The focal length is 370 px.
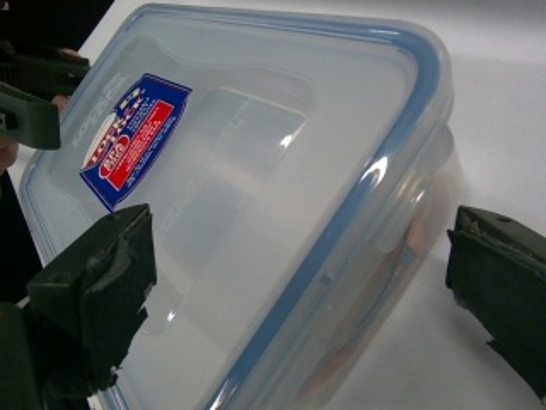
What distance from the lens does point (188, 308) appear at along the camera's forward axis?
98 millimetres

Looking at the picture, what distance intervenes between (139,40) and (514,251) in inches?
7.09

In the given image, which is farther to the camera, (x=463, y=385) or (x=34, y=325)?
(x=463, y=385)

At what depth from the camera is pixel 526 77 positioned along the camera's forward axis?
0.141 meters

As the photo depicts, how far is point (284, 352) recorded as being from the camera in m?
0.083

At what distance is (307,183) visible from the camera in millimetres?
93

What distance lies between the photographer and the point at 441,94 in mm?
83

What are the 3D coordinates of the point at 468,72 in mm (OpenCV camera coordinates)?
(82, -55, 155)

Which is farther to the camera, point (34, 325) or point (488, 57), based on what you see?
point (488, 57)

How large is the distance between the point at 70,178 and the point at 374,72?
0.135 metres

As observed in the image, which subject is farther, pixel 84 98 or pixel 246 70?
pixel 84 98

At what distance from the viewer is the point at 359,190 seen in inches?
3.28

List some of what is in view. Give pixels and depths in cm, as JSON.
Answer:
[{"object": "container", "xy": [249, 171], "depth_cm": 10.3}]

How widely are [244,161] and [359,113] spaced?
0.034 meters

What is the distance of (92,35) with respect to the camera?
1.426 feet

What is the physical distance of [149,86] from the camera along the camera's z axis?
0.151 meters

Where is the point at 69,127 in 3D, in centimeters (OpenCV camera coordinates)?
(-10.5, -4.0, 18.8)

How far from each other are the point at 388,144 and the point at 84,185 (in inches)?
4.84
